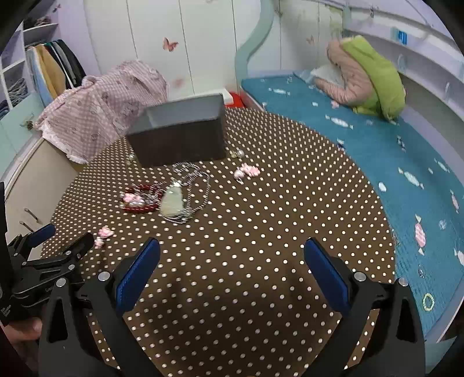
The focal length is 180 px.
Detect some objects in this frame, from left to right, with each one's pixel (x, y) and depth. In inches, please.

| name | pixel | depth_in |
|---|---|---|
| pink flower earring | [105, 233] | 7.4 |
| dark gray box | [190, 130] | 8.6 |
| pink flower earring | [251, 171] | 9.0 |
| pink blanket | [358, 87] | 30.4 |

